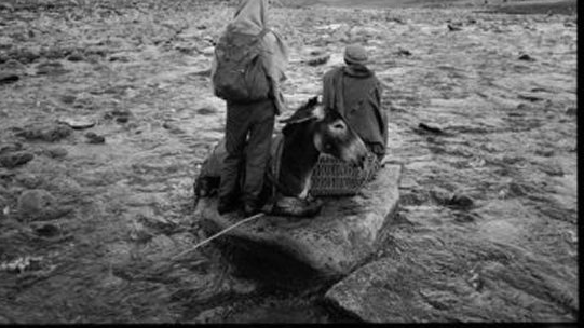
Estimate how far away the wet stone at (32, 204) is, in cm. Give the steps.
Edges: (16, 202), (53, 202)
Physical span ≈ 34.3 cm
Apparent span = 53 - 16 = 37 px
Focal length ≈ 580 px
Depth = focal length * physical span / apparent span = 580 * 34.3 / 37 = 537.7 cm
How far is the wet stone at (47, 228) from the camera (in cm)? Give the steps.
Edges: (31, 227), (60, 227)
Physical span ≈ 25.3 cm
Apparent span = 60 - 31 = 29 px
Depth = focal length * physical span / apparent span = 580 * 25.3 / 29 = 506.0 cm
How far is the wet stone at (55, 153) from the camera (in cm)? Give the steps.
Edges: (42, 153), (68, 152)
Physical span ≈ 30.2 cm
Apparent span = sqrt((68 - 42)^2 + (153 - 152)^2) = 26 px
Depth = focal length * physical span / apparent span = 580 * 30.2 / 26 = 673.7 cm
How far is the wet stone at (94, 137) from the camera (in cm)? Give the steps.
Edges: (85, 136), (105, 138)
Physical span ≈ 25.9 cm
Apparent span = sqrt((105 - 85)^2 + (138 - 136)^2) = 20 px
Depth = focal length * physical span / apparent span = 580 * 25.9 / 20 = 751.1 cm
